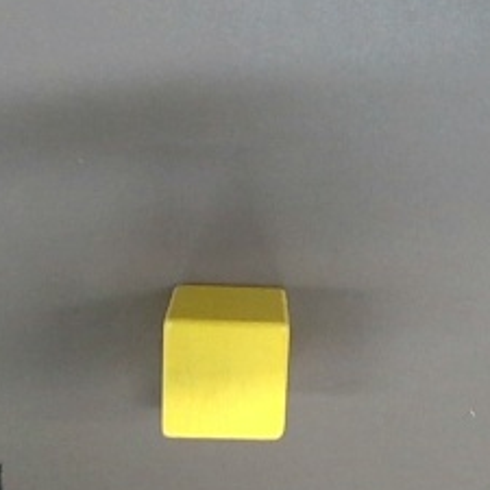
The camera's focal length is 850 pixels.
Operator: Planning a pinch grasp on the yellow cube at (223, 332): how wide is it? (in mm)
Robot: Somewhere near 49 mm.
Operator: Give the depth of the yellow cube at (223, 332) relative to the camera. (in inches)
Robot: 13.2 in.
